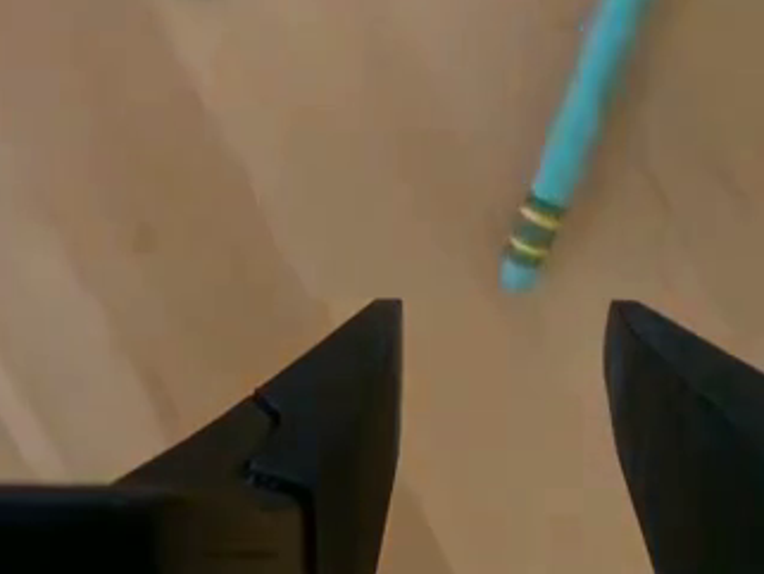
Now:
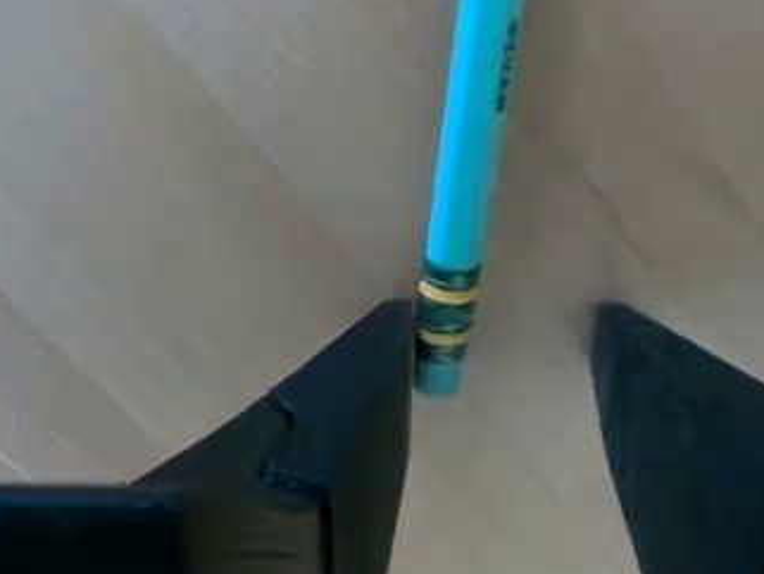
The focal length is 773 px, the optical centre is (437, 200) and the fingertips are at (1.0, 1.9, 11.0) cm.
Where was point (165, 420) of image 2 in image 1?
[327, 285]
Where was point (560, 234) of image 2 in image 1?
[622, 207]
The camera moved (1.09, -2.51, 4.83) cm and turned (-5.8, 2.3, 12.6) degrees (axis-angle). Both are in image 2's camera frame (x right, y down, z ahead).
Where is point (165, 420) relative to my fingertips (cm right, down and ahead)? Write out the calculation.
Same point in image 1: (327, 285)
Lens distortion: small
With the camera's turn undone = (327, 285) rotated by (5.8, -2.3, -12.6) degrees = (309, 233)
Disparity in y = 233 - 420 = -187 px
Pixels from centre = 233 - 200 = 33 px
Depth = (focal length · move down - pixels from centre · move ahead) / disparity = (773 · (-2.51) - 33 · 4.83) / (-187) = (-1940.23 - 159.39) / (-187) = -2099.62 / (-187) = 11.2 cm
Right of the camera = (x - centre x) · depth / focal length = (165 - 437) · 11.2 / 773 = -3.9 cm
Down from the camera = (y - centre y) · depth / focal length = (420 - 200) · 11.2 / 773 = 3.2 cm
From the fingertips = (right, down, depth) - fingertips = (-3.9, 3.2, 11.2) - (1.0, 1.9, 11.0) = (-4.9, 1.3, 0.2) cm
Between the fingers? maybe
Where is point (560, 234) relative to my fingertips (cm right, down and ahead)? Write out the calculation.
Same point in image 1: (622, 207)
Lens distortion: small
With the camera's turn undone = (622, 207) rotated by (5.8, -2.3, -12.6) degrees = (579, 92)
Disparity in y = 92 - 234 = -142 px
Pixels from centre = 92 - 200 = -108 px
Depth = (focal length · move down - pixels from centre · move ahead) / disparity = (773 · (-2.51) - (-108) · 4.83) / (-142) = (-1940.23 - (-521.64)) / (-142) = -1418.59 / (-142) = 10.0 cm
Right of the camera = (x - centre x) · depth / focal length = (560 - 437) · 10.0 / 773 = 1.6 cm
Down from the camera = (y - centre y) · depth / focal length = (234 - 200) · 10.0 / 773 = 0.4 cm
From the fingertips = (right, down, depth) - fingertips = (1.6, 0.4, 10.0) - (1.0, 1.9, 11.0) = (0.6, -1.5, -1.0) cm
Between the fingers? maybe
